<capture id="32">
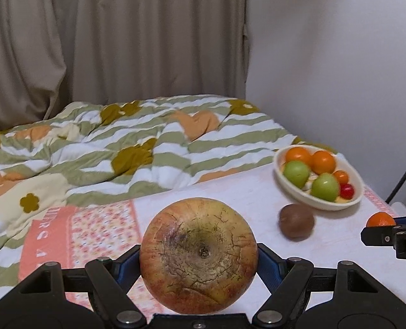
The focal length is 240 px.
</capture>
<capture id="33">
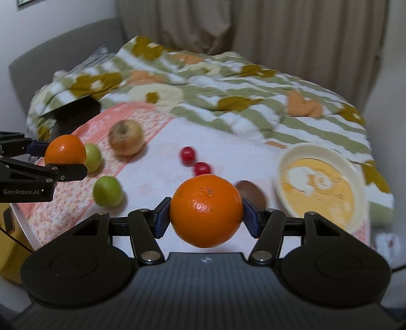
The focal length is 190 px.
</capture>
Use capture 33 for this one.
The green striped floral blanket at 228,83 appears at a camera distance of 95.8 cm.
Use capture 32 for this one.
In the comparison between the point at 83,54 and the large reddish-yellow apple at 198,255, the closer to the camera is the large reddish-yellow apple at 198,255.
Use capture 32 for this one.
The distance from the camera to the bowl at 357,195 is 39.3 cm.
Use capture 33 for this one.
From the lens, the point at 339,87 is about 110.9 cm away.
